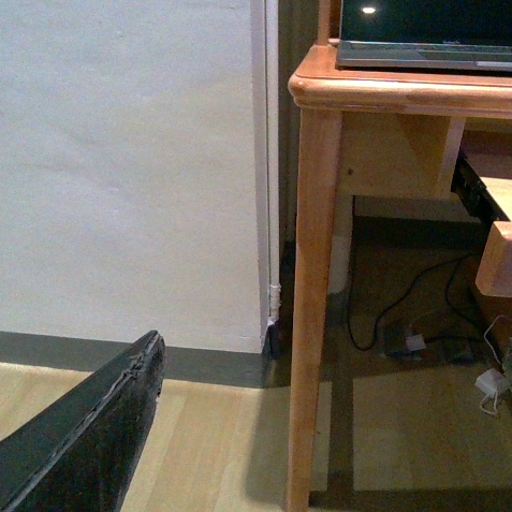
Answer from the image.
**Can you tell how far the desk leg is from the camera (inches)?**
15.5 inches

